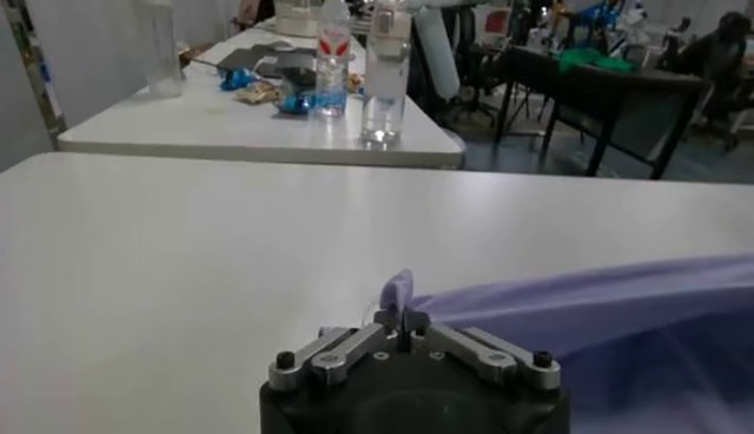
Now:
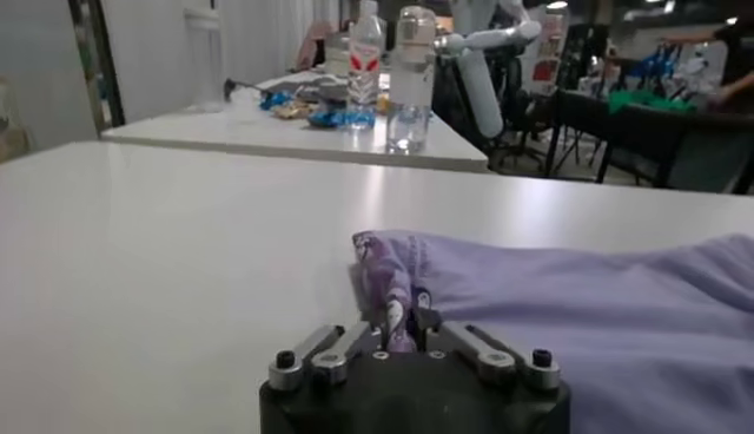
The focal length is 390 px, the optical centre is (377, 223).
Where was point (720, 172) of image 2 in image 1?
[654, 129]
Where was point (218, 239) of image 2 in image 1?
[229, 279]
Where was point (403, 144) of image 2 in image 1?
[380, 136]
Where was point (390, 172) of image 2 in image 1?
[371, 173]
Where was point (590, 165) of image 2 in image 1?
[539, 120]
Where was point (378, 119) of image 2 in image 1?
[349, 100]
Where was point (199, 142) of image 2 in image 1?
[169, 143]
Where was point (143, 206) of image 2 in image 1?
[138, 241]
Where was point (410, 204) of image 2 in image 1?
[401, 217]
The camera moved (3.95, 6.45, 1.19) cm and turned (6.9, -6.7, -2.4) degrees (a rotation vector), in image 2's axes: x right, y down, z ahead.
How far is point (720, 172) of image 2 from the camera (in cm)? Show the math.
In image 1: (654, 129)
Lens distortion: small
Without the rotation = (654, 129) rotated by (-6.9, 6.7, 2.4) degrees = (725, 184)
Shift in y = 184 − 172 = 12 px
Pixels from centre = 184 − 223 = -39 px
Depth = (focal length × move down − pixels from centre × move ahead) / shift = (390 × 6.45 − (-39) × 1.19) / 12 = (2515.5 − (-46.41)) / 12 = 2561.91 / 12 = 213.5 cm
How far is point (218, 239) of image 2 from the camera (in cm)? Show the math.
In image 1: (229, 279)
Lens distortion: small
Without the rotation = (229, 279) rotated by (-6.9, 6.7, 2.4) degrees = (273, 320)
Shift in y = 320 − 239 = 81 px
Pixels from centre = 320 − 223 = 97 px
Depth = (focal length × move down − pixels from centre × move ahead) / shift = (390 × 6.45 − 97 × 1.19) / 81 = (2515.5 − 115.43) / 81 = 2400.07 / 81 = 29.6 cm
